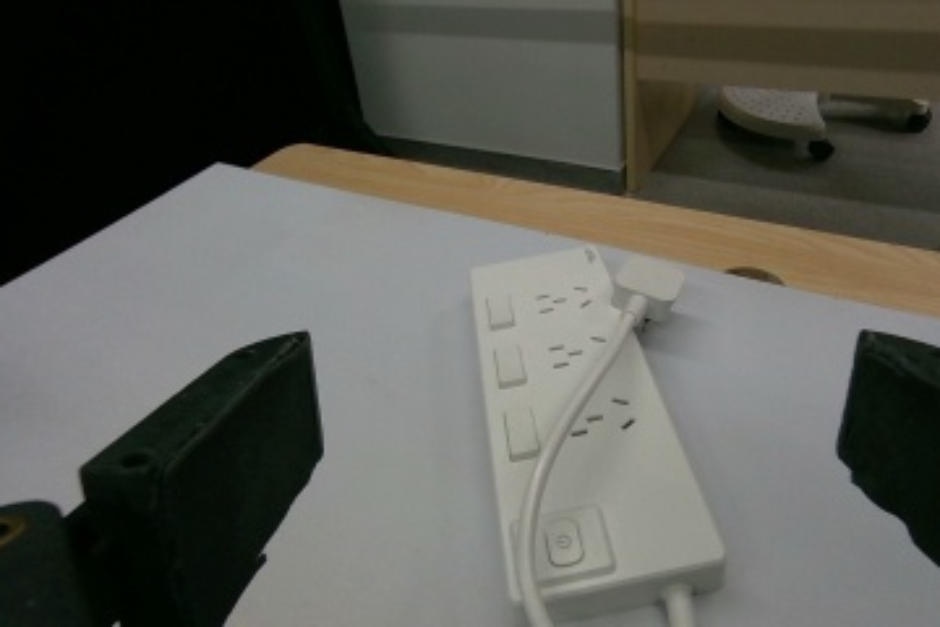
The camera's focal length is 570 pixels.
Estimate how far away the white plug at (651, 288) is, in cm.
31.4
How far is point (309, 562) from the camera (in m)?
0.26
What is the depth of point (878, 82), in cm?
120.6
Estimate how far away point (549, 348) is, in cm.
30.7
